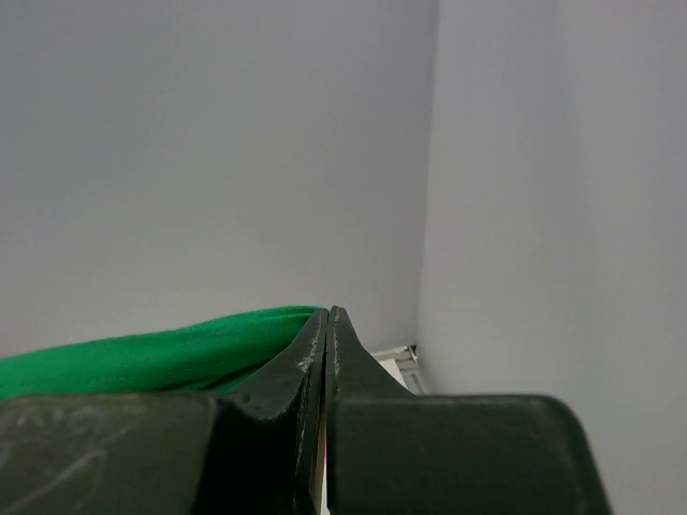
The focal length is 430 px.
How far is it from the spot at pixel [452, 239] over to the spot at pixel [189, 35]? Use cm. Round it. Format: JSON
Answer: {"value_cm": 51}
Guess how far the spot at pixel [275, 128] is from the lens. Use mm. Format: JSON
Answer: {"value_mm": 668}
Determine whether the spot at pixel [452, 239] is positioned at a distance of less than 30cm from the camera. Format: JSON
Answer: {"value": false}
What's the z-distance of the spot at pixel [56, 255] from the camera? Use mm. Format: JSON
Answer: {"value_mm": 699}
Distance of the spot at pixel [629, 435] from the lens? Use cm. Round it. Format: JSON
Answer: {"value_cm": 42}
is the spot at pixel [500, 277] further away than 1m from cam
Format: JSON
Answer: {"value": false}
